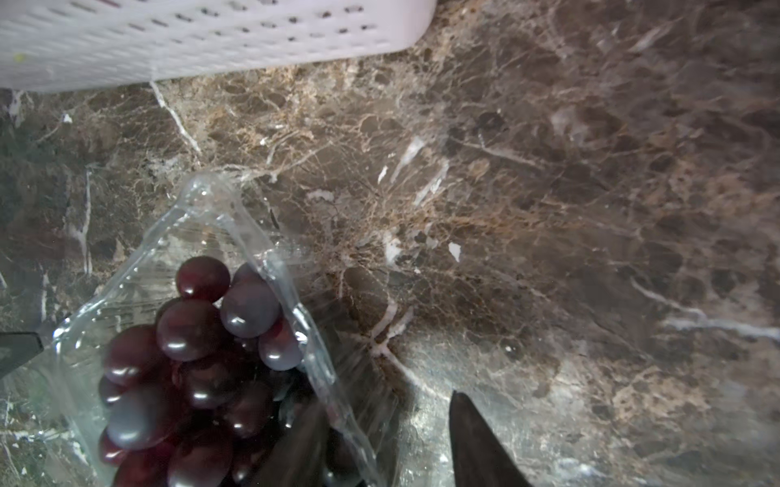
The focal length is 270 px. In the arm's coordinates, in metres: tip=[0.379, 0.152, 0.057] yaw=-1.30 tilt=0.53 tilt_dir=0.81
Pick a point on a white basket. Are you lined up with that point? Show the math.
White basket: pixel (79, 44)
Where the gripper would land: (413, 356)
Error right in the image: about -0.123 m
Error up in the image: about 0.126 m
Image right, in the arm's axes = (cos(yaw), sin(yaw)) = (cos(-1.30), sin(-1.30)) = (0.267, -0.964)
Image up, in the arm's axes = (-sin(yaw), cos(yaw)) = (0.964, 0.267)
Move = error right * image right + error up * image up = -0.123 * (0.267, -0.964) + 0.126 * (0.964, 0.267) = (0.089, 0.152) m
Goal = tip + move = (0.379, 0.152) + (0.089, 0.152) = (0.468, 0.304) m
Length of the move = sqrt(0.089^2 + 0.152^2) = 0.176 m
Lined up (within 0.02 m)? 0.176 >= 0.02, so no
